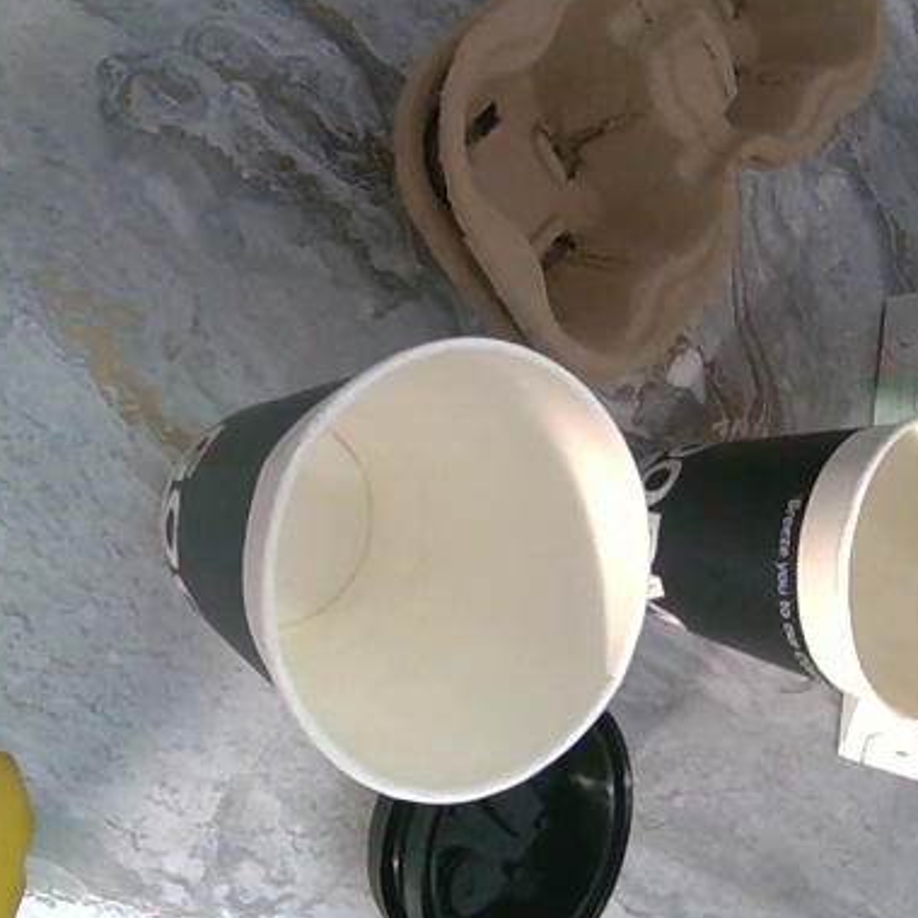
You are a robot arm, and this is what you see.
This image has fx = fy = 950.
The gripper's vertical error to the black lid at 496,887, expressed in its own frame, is 18 centimeters down.
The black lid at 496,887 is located 23 centimeters from the end effector's fingertips.
